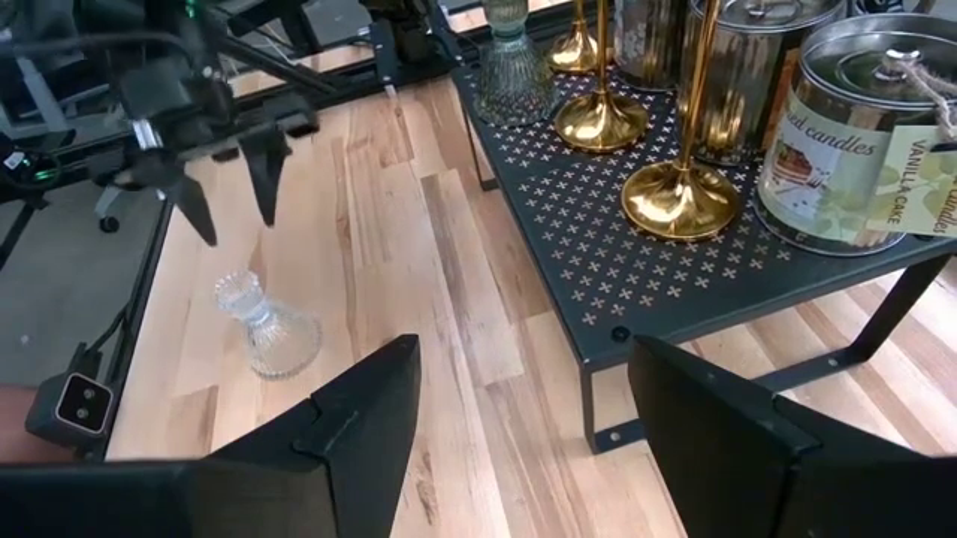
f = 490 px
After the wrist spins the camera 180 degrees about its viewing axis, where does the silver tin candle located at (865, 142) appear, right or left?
left

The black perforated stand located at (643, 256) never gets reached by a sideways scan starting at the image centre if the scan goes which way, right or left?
left

